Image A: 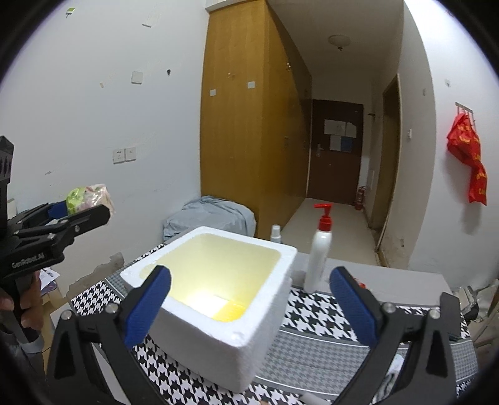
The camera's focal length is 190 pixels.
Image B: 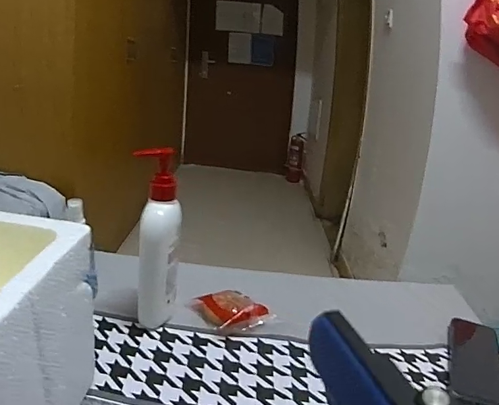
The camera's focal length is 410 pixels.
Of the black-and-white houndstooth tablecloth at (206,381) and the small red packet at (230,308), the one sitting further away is the small red packet.
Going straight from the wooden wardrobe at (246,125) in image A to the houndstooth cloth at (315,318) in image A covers 4.5ft.
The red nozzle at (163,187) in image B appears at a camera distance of 1.3ft.
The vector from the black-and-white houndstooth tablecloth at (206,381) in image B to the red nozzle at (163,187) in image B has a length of 0.7ft.
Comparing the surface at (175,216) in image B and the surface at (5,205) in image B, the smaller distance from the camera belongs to the surface at (175,216) in image B.
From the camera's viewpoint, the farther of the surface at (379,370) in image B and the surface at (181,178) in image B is the surface at (181,178) in image B.
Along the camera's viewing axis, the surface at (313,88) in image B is 11.7ft out.
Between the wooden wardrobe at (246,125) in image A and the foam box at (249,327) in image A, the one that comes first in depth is the foam box.
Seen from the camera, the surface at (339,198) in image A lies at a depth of 11.7ft.
